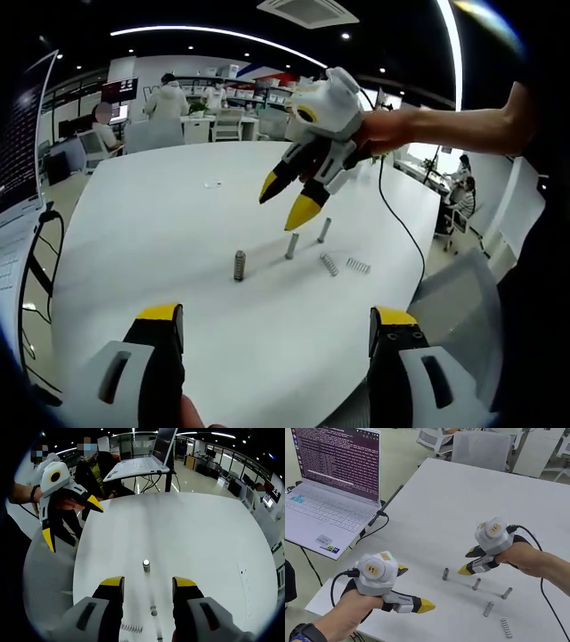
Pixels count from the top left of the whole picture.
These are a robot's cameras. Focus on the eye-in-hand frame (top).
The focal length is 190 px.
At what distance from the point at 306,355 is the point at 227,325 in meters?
0.11

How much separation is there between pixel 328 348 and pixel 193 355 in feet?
0.58

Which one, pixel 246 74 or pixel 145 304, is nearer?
pixel 145 304

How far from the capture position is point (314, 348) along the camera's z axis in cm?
20.9

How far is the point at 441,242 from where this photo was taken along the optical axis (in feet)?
7.44

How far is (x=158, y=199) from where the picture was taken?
1.399 feet

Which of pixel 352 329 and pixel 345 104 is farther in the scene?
pixel 352 329

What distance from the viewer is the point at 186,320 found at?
20.8 centimetres

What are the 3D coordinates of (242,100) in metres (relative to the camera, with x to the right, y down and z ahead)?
(-1.120, -3.636, 4.659)

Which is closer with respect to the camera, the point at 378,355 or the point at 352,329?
the point at 378,355

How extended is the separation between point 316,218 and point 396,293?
27.6 centimetres

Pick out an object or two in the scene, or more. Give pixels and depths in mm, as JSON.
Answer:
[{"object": "ribbed pin", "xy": [239, 264], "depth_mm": 262}]

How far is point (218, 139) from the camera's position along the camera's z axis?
2.76 meters

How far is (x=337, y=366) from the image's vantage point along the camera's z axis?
18.9 centimetres

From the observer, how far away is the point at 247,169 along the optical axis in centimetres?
71.0

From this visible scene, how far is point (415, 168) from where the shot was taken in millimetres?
2839

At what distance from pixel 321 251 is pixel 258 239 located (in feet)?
0.44

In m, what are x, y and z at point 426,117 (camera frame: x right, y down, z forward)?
(0.203, -0.146, 0.172)
